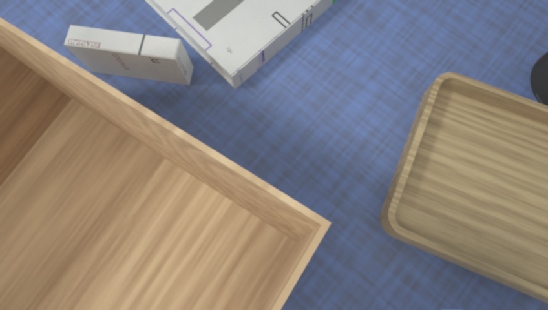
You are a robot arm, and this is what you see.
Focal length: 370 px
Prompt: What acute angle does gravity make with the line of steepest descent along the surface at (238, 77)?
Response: About 0°

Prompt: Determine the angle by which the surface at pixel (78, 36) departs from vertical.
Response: About 90°

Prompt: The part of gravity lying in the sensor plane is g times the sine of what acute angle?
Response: About 15°

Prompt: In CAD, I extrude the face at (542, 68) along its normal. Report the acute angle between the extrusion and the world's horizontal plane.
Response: About 3°

